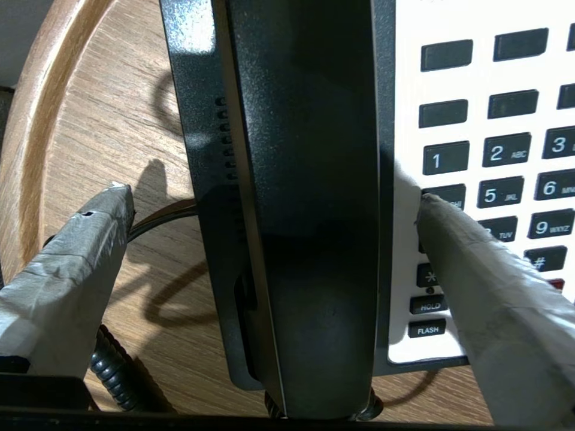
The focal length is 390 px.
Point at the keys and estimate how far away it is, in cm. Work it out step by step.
Pixel: (508, 150)
Endpoints: (483, 153), (529, 146)
Span in pixels = √((529 - 483)² + (153 - 146)²) = 47 px
True span ≈ 1.5 cm
Distance from the camera = focal length · true span / span in pixels = 390 · 1.5 / 47 = 12.4 cm
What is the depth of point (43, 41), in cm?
16.8
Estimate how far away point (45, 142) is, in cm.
18.5
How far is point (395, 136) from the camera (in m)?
0.131
